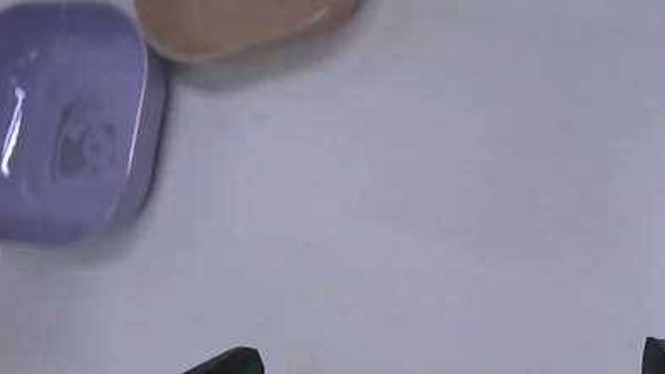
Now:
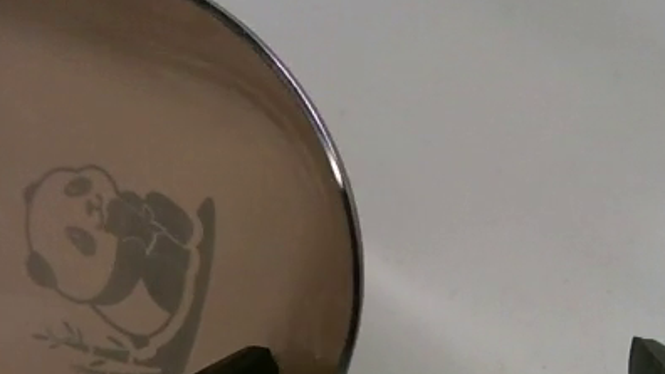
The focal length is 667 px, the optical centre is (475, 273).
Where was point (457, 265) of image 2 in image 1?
[469, 363]
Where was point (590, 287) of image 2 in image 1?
[610, 346]
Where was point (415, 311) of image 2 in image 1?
out of view
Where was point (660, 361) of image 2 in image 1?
on the gripper
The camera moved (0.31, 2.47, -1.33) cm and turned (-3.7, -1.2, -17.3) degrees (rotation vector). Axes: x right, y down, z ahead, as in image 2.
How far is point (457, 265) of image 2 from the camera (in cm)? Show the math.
Same point in image 1: (469, 363)
Lens distortion: small
With the camera's turn undone = (469, 363) rotated by (3.7, 1.2, 17.3) degrees = (463, 316)
Disparity in y = 316 - 265 = 51 px
Pixels from centre = 316 - 273 = 43 px
Depth = (focal length * move down - pixels from centre * move ahead) / disparity = (667 * 2.47 - 43 * (-1.33)) / 51 = (1647.49 - (-57.19)) / 51 = 1704.68 / 51 = 33.4 cm
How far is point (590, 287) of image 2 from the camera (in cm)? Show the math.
Same point in image 1: (610, 346)
Lens distortion: small
With the camera's turn undone = (610, 346) rotated by (3.7, 1.2, 17.3) degrees = (602, 342)
Disparity in y = 342 - 287 = 55 px
Pixels from centre = 342 - 273 = 69 px
Depth = (focal length * move down - pixels from centre * move ahead) / disparity = (667 * 2.47 - 69 * (-1.33)) / 55 = (1647.49 - (-91.77)) / 55 = 1739.26 / 55 = 31.6 cm
